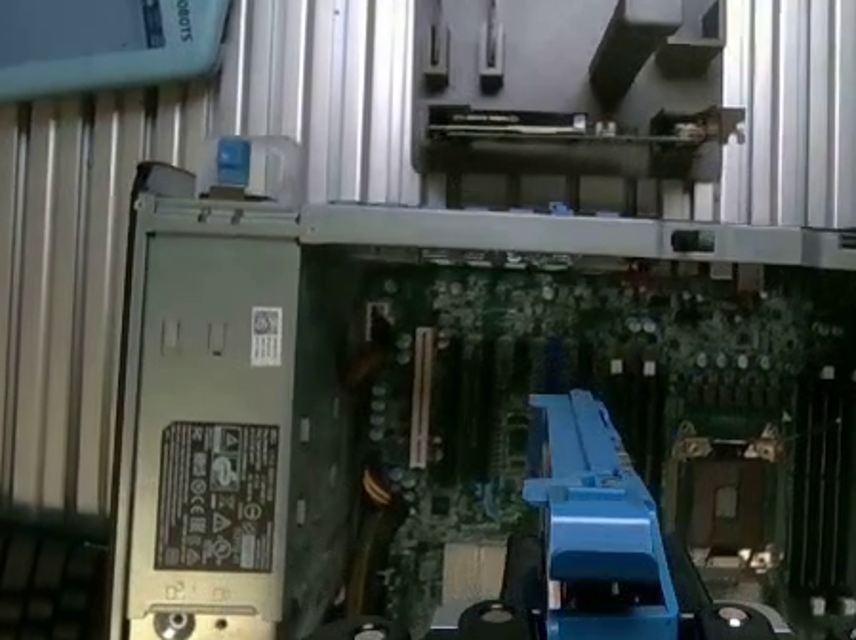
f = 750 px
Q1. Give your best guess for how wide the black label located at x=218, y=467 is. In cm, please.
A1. approximately 5.0 centimeters

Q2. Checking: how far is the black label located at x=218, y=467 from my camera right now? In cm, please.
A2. approximately 32.6 centimeters

